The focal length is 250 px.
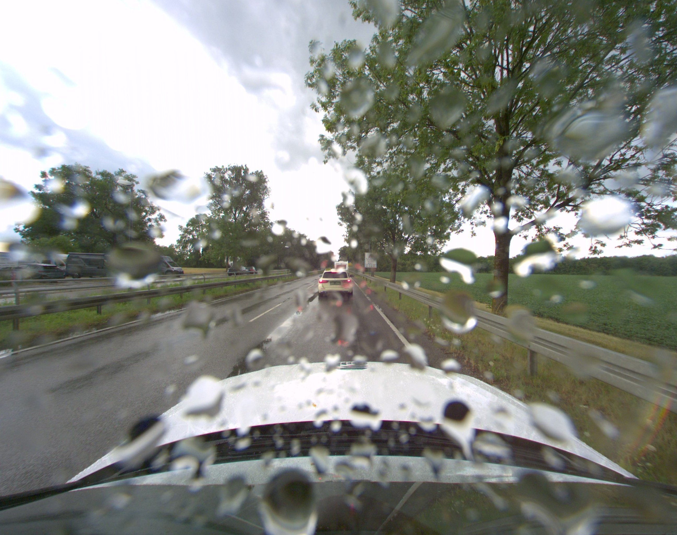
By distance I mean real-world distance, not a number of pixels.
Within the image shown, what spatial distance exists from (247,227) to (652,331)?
60207 millimetres

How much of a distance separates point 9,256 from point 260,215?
141 ft

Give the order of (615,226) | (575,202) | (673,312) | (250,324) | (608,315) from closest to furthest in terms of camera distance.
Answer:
(250,324)
(615,226)
(575,202)
(608,315)
(673,312)

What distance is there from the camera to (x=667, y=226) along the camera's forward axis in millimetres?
7862

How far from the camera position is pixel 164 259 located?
107 feet

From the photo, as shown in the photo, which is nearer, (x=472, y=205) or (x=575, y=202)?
(x=575, y=202)

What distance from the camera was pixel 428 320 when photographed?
6.03m

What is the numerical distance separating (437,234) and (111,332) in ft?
81.3

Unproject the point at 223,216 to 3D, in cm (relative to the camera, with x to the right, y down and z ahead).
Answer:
(-2450, -1001, 5168)

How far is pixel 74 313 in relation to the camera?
26.4 feet

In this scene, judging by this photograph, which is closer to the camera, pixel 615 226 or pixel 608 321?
pixel 615 226

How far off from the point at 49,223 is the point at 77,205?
265cm

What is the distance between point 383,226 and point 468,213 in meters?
10.4

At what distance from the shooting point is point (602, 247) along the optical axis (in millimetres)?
9316

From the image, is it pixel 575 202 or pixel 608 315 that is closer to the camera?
pixel 575 202

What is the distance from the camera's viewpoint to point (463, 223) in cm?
1423

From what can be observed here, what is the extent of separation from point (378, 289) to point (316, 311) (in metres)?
7.87

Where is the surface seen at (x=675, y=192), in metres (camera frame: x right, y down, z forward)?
(8.81, -1.91, 6.72)

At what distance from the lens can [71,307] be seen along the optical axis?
22.5 ft

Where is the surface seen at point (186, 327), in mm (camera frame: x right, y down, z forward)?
(-4132, 1605, 6678)

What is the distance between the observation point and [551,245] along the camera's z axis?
1134 centimetres

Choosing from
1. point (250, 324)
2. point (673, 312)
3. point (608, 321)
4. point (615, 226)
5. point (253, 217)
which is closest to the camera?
point (250, 324)

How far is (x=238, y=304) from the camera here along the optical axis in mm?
11221
